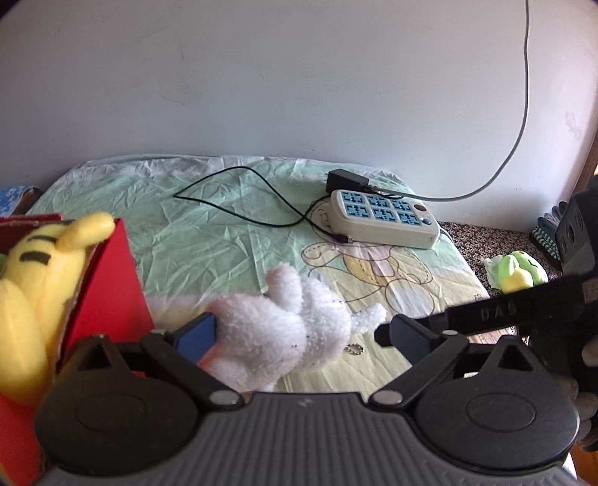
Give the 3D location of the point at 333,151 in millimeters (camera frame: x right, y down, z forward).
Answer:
(58, -220, 597)

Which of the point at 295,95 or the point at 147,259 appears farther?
the point at 295,95

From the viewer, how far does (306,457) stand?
4.2cm

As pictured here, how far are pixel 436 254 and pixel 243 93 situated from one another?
46.7 cm

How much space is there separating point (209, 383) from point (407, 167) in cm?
69.2

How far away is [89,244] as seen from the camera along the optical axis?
0.329ft

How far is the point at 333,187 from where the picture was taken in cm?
48.6

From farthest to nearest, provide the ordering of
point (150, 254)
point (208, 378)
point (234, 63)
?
1. point (234, 63)
2. point (150, 254)
3. point (208, 378)

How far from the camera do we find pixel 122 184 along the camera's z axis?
0.424 meters

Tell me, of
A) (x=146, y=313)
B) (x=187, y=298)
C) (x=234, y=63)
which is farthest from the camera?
(x=234, y=63)

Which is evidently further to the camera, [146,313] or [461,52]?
[461,52]

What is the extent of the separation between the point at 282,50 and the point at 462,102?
45.2cm

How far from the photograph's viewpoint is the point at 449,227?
2.499 ft

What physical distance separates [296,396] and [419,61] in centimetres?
66.7

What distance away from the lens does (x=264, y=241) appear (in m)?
0.363

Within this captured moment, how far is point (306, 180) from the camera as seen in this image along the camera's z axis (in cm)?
51.9

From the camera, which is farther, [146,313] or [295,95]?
[295,95]

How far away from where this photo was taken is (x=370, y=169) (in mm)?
613

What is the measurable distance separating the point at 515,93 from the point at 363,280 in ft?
2.446

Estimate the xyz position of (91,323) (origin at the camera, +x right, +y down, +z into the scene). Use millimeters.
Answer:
(-103, 36, 99)

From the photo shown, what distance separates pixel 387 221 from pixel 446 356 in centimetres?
33.1

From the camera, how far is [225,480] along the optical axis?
0.034 meters

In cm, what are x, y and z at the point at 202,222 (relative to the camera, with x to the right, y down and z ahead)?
(-14.8, -3.8, 37.2)
